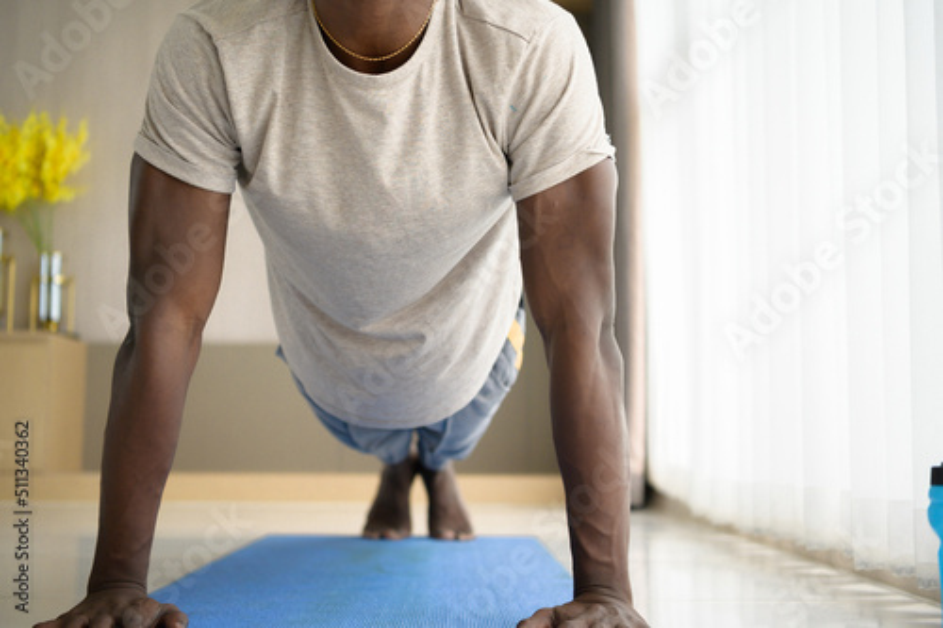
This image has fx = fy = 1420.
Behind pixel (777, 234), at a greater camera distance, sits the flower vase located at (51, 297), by 174cm.
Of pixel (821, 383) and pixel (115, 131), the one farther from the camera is pixel (115, 131).
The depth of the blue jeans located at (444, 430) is 226cm.
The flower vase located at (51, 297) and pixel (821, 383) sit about 262cm from each other.
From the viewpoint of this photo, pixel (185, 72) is 154cm away.
